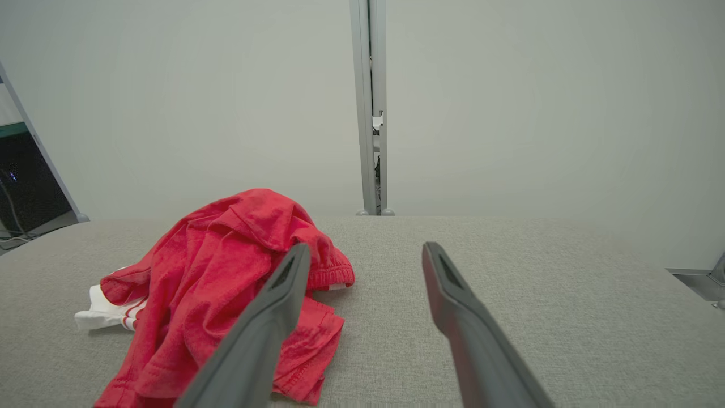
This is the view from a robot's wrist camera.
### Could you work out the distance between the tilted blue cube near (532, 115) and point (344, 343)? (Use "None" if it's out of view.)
None

### Compute the depth of point (187, 297) in camera coordinates.
around 19.1 centimeters

### Can the camera see the garment right now?
yep

